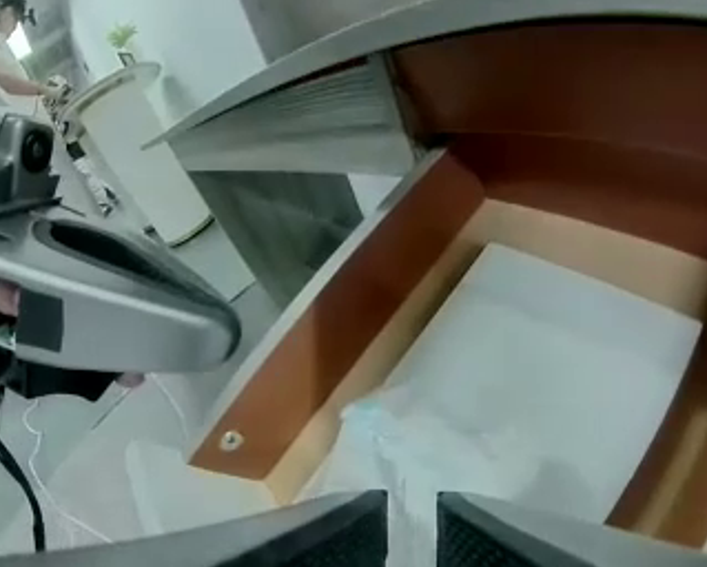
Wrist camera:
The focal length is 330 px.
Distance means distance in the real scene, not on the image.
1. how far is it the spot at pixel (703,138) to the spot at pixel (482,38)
9.0 cm
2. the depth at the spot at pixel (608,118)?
9.9 cm
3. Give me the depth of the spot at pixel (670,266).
12.5 cm
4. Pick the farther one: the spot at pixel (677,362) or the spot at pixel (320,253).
the spot at pixel (320,253)
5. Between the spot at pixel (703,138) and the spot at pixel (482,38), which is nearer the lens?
the spot at pixel (703,138)
